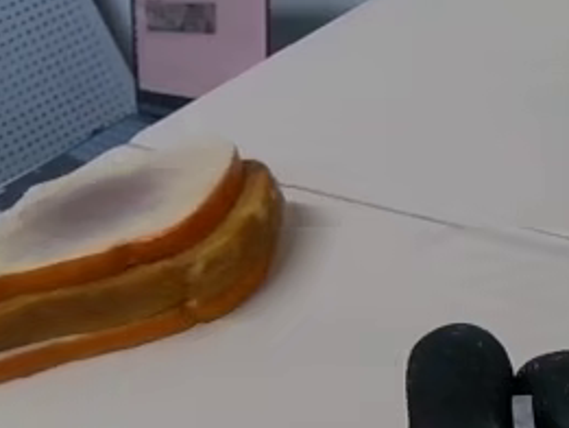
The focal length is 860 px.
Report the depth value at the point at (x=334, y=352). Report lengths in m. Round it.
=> Close to 0.33 meters.
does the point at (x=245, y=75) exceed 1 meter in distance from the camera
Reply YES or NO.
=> NO
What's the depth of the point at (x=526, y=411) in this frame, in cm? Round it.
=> The camera is 8 centimeters from the point at (x=526, y=411).
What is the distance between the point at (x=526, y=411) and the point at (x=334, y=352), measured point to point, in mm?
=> 249 millimeters
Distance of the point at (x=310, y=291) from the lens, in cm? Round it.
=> Roughly 38 centimeters from the viewpoint.
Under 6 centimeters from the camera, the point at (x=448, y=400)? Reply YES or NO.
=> NO
